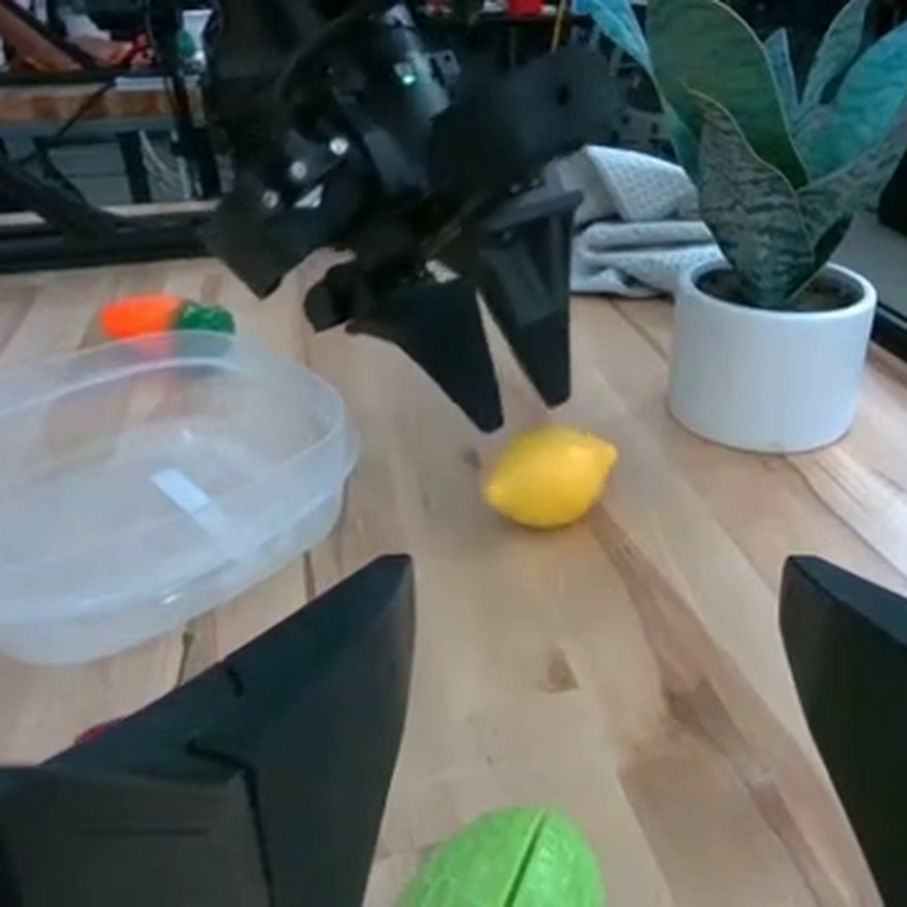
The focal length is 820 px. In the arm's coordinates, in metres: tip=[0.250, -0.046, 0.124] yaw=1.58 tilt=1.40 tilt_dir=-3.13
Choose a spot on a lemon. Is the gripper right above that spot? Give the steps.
Lemon: pixel (547, 479)
Where the gripper would land: below the picture
Error right in the picture ≈ -0.009 m
Error up in the picture ≈ 0.201 m
Picture right, in the arm's axes = (cos(yaw), sin(yaw)) = (cos(1.58), sin(1.58)) = (-0.009, 1.000)
Picture up, in the arm's axes = (-sin(yaw), cos(yaw)) = (-1.000, -0.009)
Move = error right × picture right + error up × picture up = -0.009 × (-0.009, 1.000) + 0.201 × (-1.000, -0.009) = (-0.201, -0.011) m
New position = tip + move = (0.250, -0.046) + (-0.201, -0.011) = (0.049, -0.057) m
Length of the move = √((-0.201)² + (-0.011)²) = 0.201 m
Lined up (within 0.02 m)? 0.201 ≥ 0.02, so no
